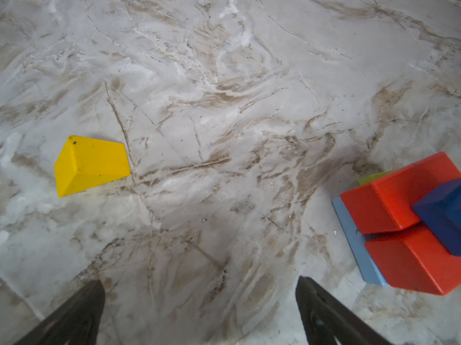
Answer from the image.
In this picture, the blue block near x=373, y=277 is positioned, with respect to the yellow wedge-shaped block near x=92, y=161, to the right.
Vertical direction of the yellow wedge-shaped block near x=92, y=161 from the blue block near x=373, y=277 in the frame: up
